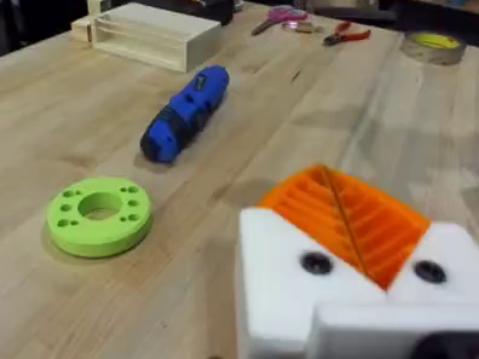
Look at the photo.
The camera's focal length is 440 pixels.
### I'd like to know the width of the blue screwdriver.
53 mm

### I'd like to know which is nearer the camera: the pale wooden box or the lime-green disc.
the lime-green disc

### Length of the pale wooden box?
210 mm

### Please report the distance between the lens and the blue screwdriver.
502 mm

